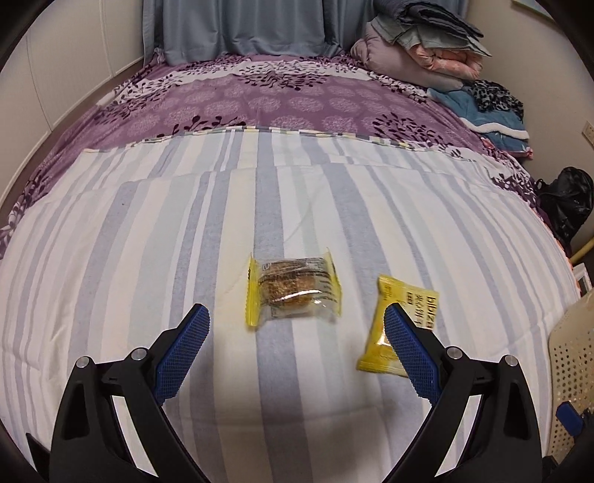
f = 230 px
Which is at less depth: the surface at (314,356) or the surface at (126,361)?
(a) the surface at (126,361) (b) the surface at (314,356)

a

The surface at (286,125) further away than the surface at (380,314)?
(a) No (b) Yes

b

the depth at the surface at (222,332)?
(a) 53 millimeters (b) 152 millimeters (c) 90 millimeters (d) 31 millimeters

b

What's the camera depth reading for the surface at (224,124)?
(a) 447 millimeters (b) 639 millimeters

a

